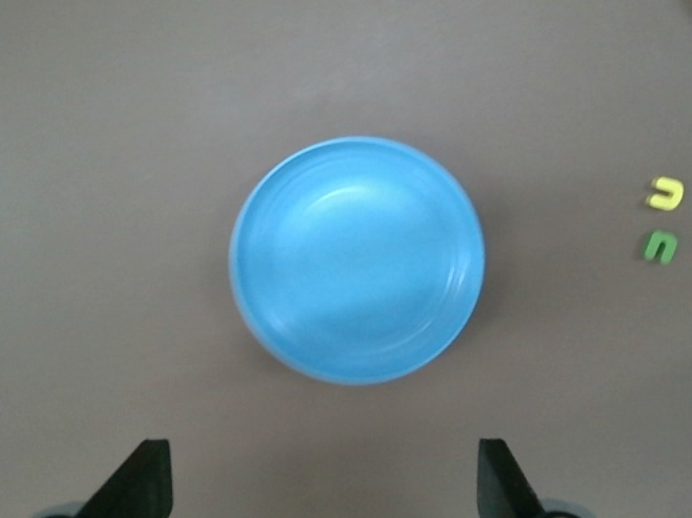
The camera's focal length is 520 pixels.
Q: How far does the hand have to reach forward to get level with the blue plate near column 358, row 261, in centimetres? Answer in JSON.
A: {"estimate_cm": 27}
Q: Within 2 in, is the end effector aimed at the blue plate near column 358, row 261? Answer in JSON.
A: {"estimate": true}
